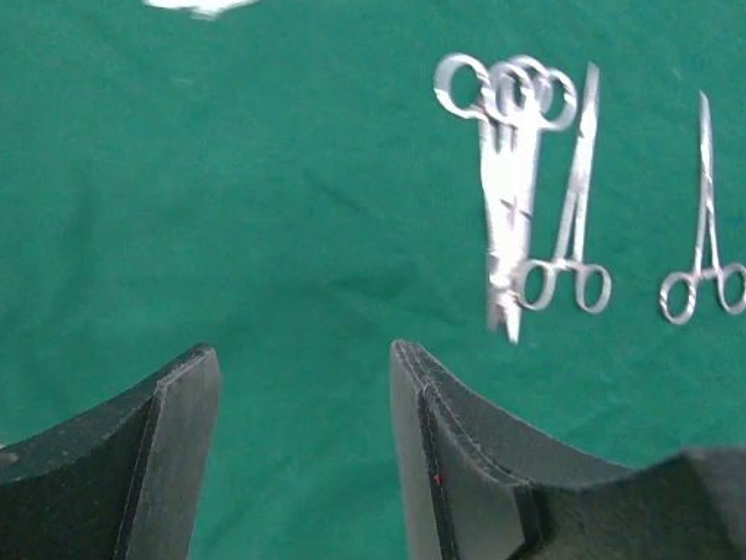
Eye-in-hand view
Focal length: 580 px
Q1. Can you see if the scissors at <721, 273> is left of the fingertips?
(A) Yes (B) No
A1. (B)

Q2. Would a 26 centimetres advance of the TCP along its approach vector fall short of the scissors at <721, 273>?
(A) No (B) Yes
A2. (A)

